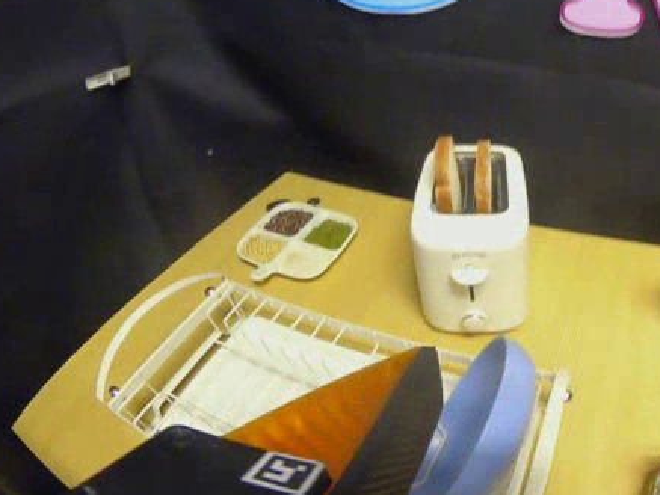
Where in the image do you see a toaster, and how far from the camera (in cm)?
(470,255), 46.6 cm

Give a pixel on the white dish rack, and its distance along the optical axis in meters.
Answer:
(197, 346), 0.596 meters

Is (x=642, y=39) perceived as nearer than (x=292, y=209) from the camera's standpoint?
Yes

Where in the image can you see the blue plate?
[476,436]

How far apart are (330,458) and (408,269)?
1.859 ft

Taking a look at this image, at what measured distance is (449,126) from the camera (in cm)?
72.3

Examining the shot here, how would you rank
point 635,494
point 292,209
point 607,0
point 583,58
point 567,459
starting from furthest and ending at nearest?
point 292,209, point 583,58, point 607,0, point 567,459, point 635,494

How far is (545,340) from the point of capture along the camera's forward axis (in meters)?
0.520

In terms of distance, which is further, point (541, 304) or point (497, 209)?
point (541, 304)

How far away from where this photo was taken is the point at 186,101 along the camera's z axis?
946mm

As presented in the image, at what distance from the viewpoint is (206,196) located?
3.578 ft

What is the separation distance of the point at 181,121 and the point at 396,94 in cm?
49.4

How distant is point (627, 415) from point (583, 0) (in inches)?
23.20

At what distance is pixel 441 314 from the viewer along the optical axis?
0.538 m

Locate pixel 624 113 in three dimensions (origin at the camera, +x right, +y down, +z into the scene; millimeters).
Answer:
(403, -212, 573)

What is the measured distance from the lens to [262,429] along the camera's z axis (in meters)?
0.118

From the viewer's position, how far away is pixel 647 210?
652 millimetres

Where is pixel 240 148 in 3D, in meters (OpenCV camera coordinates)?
(-0.191, -0.212, 0.992)

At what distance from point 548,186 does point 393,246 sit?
0.269 m

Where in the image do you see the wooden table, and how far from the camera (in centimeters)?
(604, 331), 50.3 centimeters

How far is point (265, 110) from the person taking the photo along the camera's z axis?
0.907 meters
